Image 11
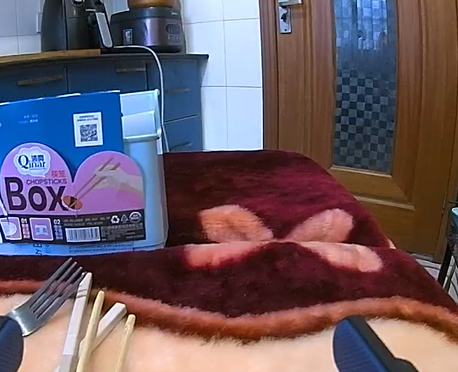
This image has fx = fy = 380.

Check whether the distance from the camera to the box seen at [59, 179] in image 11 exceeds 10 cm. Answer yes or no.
yes
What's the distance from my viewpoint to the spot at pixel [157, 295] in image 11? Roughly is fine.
roughly 22 cm
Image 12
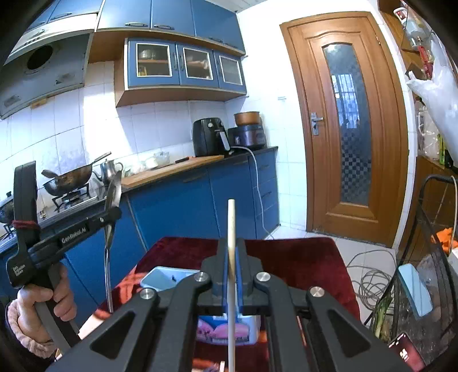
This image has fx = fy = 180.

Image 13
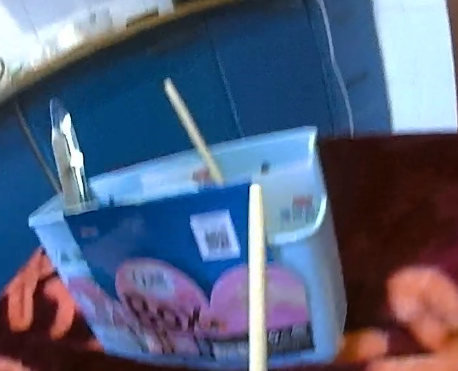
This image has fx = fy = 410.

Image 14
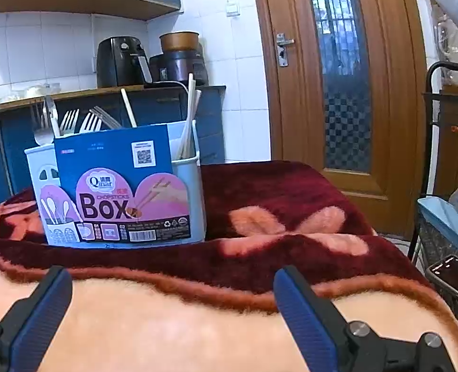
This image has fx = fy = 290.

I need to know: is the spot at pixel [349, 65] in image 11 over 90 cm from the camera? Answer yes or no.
yes
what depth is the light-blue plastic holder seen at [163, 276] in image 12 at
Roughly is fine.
roughly 29 cm
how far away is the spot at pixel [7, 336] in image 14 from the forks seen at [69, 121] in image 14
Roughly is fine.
roughly 33 cm
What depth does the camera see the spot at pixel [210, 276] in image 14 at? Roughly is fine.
roughly 23 cm
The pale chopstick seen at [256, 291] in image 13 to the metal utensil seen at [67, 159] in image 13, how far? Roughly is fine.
roughly 22 cm
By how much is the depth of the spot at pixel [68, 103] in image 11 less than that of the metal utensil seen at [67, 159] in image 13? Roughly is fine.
5 cm
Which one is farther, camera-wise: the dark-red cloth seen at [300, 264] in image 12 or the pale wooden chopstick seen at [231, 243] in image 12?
the dark-red cloth
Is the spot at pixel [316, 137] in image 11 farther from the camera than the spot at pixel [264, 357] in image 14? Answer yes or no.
yes
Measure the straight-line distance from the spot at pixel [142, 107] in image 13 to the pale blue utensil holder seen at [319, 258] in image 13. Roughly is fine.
roughly 74 cm
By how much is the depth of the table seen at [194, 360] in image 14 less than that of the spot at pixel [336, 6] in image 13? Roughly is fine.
109 cm
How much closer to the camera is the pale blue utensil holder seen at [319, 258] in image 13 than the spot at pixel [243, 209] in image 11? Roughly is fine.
15 cm
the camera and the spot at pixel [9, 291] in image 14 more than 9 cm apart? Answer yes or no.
yes
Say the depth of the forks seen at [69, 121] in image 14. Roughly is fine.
roughly 32 cm
